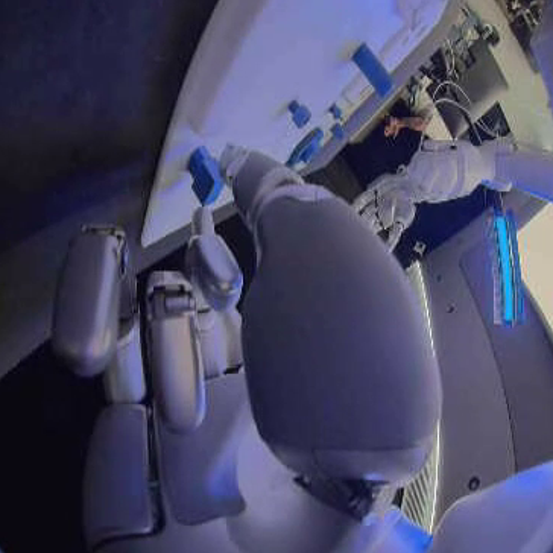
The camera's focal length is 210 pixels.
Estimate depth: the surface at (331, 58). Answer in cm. 10.3 centimetres, roughly.
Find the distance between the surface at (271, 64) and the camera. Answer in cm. The camera is 7.3 centimetres from the surface at (271, 64).
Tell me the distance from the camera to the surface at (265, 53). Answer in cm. Roughly 6.4 centimetres from the viewpoint.
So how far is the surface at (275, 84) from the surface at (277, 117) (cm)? 4.3 centimetres or so.
